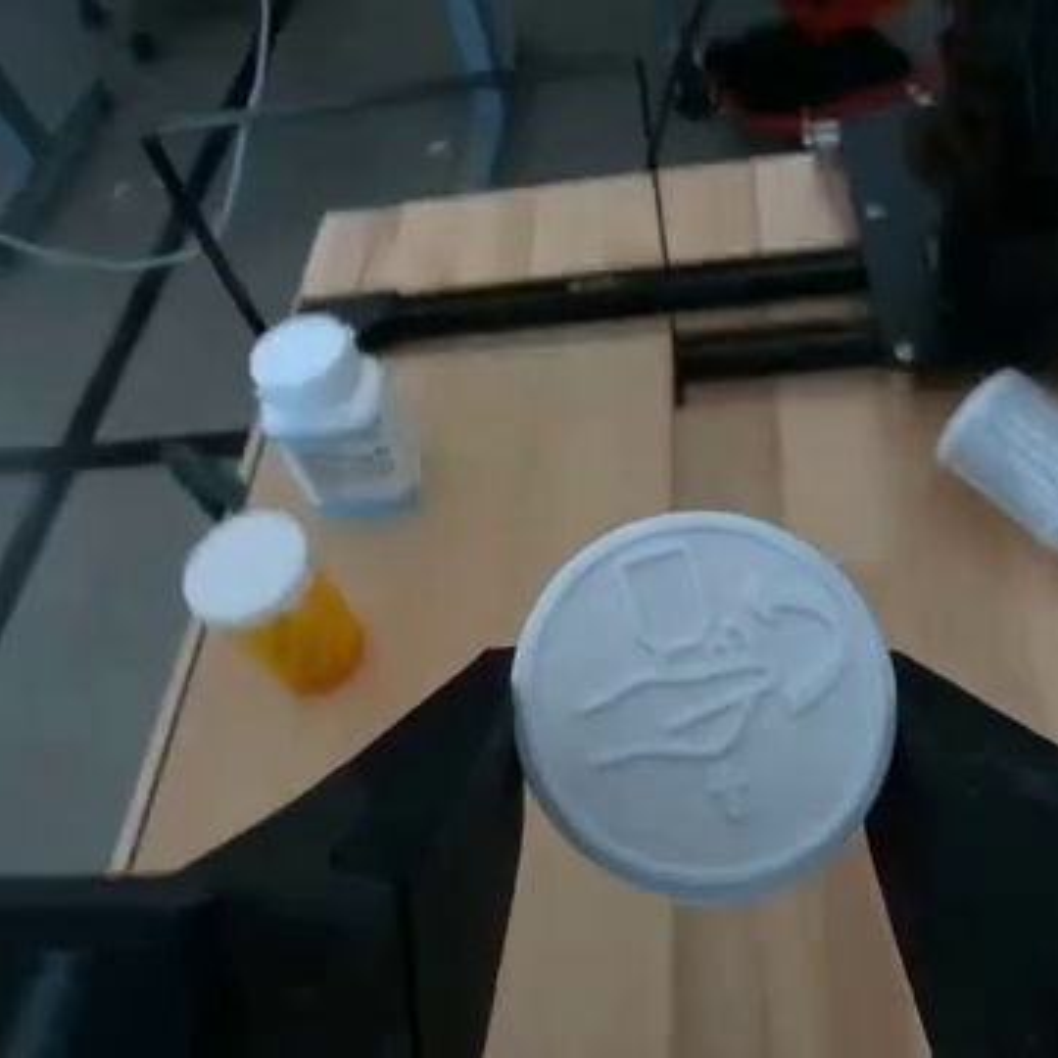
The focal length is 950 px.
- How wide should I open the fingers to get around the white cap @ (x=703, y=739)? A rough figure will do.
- about 36 mm
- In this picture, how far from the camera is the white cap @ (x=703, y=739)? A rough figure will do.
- about 90 mm
